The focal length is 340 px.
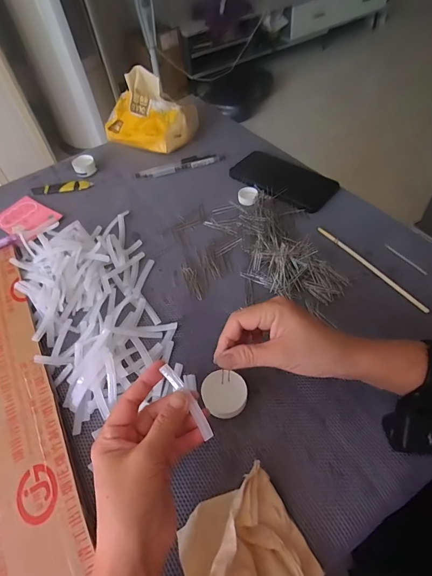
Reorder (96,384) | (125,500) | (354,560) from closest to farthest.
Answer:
(125,500) → (96,384) → (354,560)

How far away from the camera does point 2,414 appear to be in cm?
34.2

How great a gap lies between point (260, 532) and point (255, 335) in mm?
160

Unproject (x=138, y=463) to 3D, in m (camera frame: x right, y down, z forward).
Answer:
(-0.052, 0.117, 0.229)

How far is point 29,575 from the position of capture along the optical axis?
263 mm

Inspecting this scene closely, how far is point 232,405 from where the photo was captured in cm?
33.1

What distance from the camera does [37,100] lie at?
1904 millimetres

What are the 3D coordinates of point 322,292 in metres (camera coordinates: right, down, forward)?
(0.127, 0.005, 0.411)

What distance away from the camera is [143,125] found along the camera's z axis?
0.624 metres

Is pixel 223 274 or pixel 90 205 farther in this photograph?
pixel 90 205

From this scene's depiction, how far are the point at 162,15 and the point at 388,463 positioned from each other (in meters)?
2.598

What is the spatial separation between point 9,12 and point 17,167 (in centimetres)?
67.6

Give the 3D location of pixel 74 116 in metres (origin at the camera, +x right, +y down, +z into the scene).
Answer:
(-0.783, -0.950, 1.901)

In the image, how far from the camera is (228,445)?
0.318m

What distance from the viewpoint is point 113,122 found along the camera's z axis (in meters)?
0.654

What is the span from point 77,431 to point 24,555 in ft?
0.319

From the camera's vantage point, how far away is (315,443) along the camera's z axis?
0.313 meters

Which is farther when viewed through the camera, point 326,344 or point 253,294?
point 253,294

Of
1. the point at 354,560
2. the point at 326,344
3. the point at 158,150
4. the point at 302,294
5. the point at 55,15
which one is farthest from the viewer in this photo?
the point at 55,15

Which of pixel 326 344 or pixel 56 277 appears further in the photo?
pixel 56 277

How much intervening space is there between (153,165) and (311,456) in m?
0.508

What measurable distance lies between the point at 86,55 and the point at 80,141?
447 mm

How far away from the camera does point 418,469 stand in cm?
29.0
